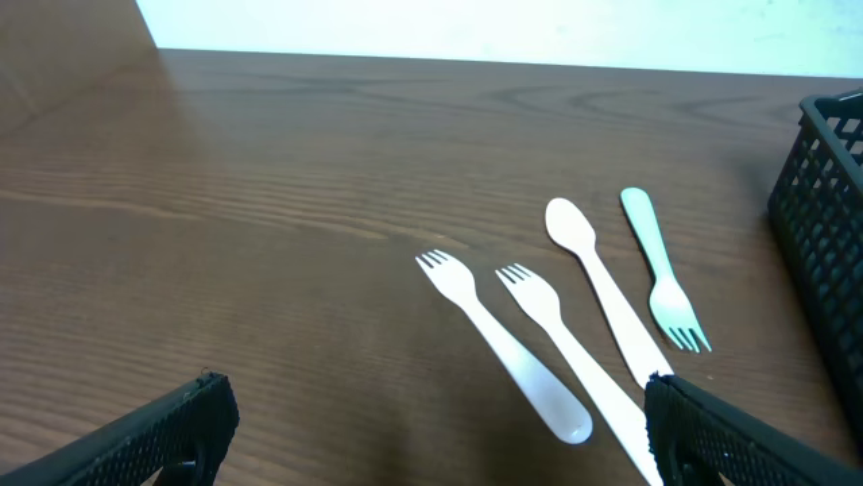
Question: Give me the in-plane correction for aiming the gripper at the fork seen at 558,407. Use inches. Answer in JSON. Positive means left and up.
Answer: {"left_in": -2.7, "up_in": -4.3}

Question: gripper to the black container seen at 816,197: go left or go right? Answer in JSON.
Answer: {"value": "right"}

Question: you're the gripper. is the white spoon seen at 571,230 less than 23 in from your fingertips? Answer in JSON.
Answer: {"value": true}

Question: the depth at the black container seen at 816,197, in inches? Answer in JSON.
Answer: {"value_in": 10.9}

